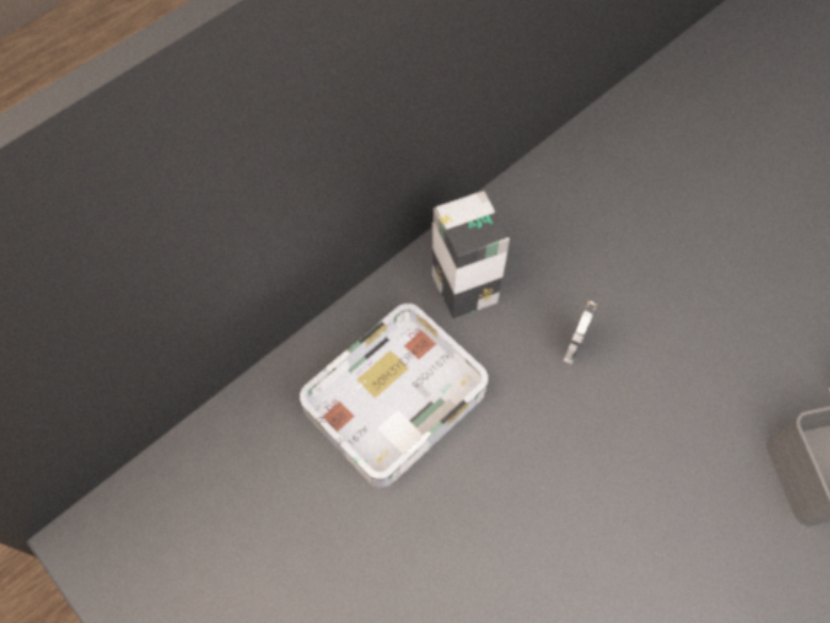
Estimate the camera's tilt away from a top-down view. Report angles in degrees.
27

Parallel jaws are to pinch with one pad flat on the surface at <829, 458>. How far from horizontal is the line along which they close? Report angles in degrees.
90

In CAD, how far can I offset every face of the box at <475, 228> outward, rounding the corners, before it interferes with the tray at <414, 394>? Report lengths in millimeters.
28

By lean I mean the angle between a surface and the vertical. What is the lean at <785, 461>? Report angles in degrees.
0

